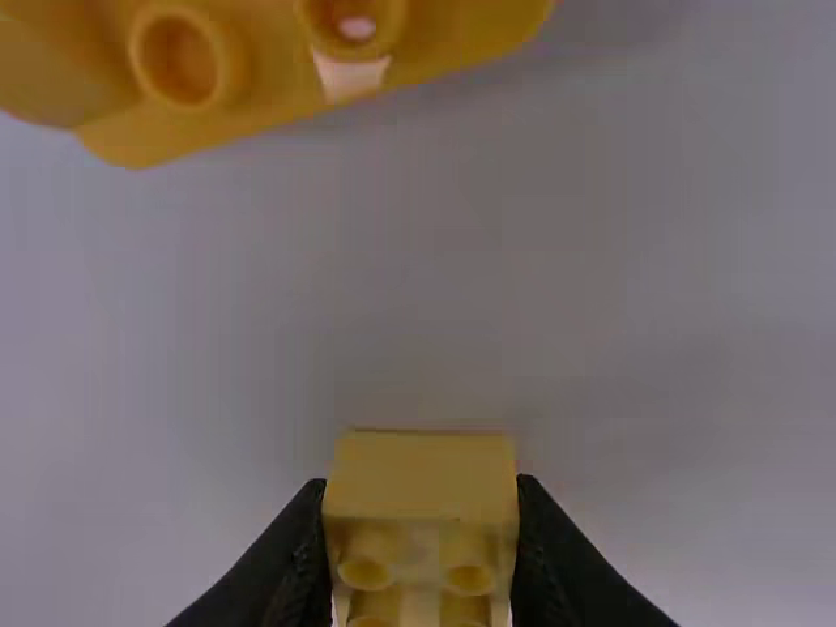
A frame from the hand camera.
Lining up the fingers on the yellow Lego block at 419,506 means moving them 0.1 centimetres to the left and 1.3 centimetres up.
